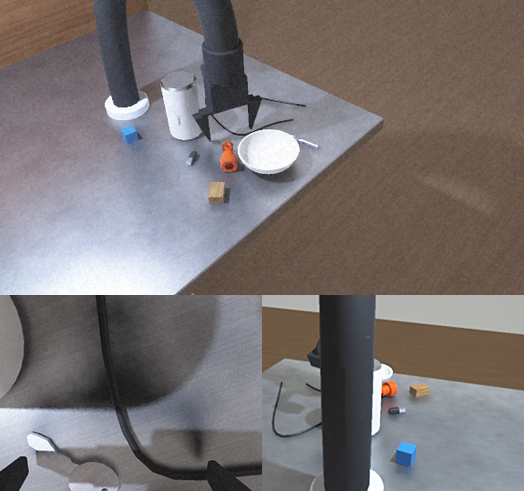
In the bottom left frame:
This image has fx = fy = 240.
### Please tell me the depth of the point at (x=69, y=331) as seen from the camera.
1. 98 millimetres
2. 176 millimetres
1

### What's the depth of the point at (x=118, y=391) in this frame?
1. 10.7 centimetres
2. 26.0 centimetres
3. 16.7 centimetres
1

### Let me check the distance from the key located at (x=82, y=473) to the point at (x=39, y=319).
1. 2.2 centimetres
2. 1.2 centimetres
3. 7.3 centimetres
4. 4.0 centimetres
3

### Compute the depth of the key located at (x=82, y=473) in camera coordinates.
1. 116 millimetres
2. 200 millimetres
1

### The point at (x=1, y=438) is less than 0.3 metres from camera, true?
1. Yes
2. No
1

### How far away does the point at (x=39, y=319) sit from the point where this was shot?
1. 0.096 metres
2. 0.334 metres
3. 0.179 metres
1

